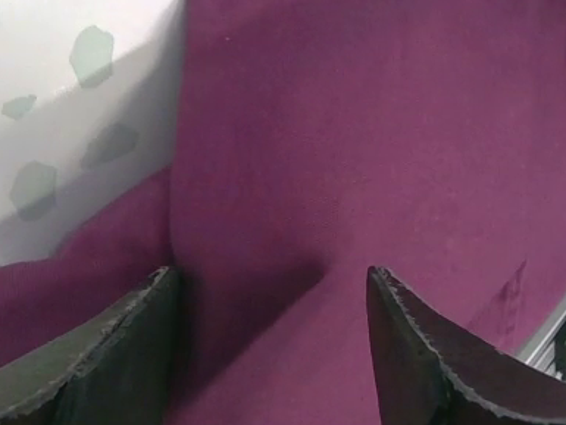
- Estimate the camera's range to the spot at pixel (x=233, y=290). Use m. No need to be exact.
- About 0.15 m.
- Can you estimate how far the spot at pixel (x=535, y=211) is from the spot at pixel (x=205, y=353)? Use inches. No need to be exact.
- About 6 in.
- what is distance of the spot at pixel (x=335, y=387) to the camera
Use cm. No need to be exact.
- About 17 cm.
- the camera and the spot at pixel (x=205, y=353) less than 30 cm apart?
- Yes.
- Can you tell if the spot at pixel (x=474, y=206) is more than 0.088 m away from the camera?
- Yes.
